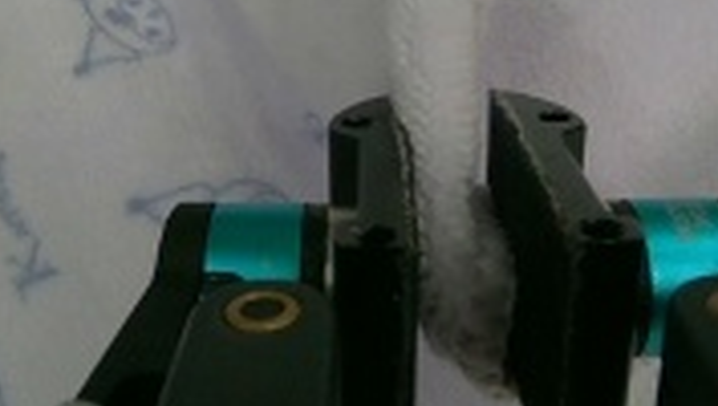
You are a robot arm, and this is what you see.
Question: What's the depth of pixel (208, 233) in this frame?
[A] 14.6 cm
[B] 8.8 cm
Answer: B

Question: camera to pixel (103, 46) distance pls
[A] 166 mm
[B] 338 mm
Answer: A

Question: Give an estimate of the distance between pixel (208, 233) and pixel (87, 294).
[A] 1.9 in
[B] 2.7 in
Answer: B

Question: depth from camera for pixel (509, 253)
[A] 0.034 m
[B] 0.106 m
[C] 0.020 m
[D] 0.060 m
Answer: B

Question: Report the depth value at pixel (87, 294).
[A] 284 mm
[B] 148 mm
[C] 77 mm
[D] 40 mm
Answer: B

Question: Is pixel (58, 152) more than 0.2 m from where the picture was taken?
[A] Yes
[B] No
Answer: B

